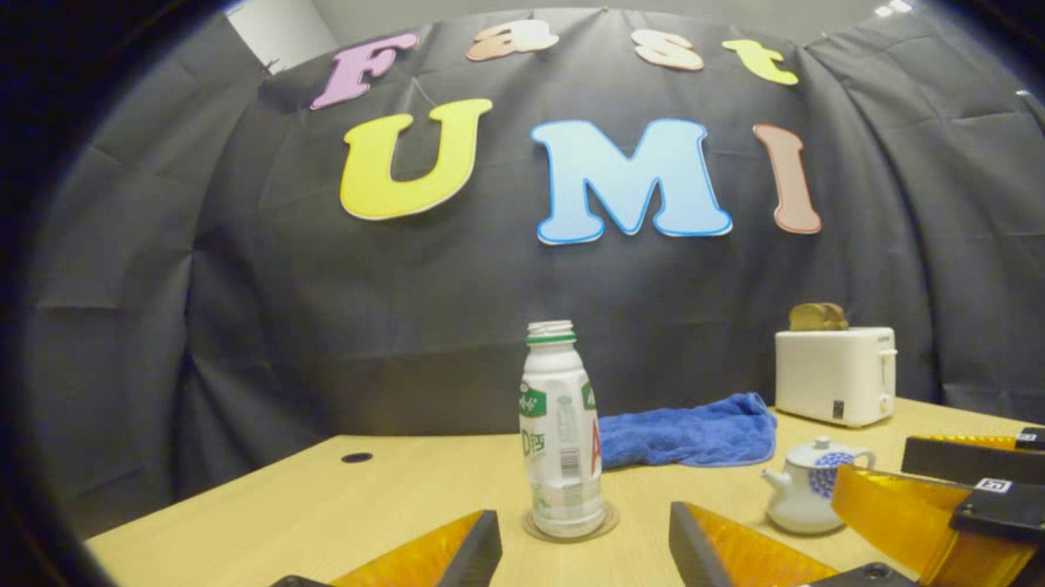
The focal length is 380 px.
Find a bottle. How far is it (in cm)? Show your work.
Pixel: (558, 441)
Edge pixels: (522, 433), (596, 425)
Size in pixels = √((596 - 522)² + (433 - 425)²) = 74 px
Real size ≈ 5.8 cm
Distance = focal length × real size / size in pixels = 380 × 5.8 / 74 = 29.8 cm
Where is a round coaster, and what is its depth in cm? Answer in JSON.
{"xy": [538, 534], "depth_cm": 30.7}
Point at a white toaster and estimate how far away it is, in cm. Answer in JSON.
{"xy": [834, 365], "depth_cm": 49.9}
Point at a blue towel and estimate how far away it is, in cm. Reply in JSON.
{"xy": [714, 435], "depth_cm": 49.7}
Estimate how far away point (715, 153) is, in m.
0.686
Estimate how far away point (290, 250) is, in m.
0.603
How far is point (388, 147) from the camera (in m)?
0.616
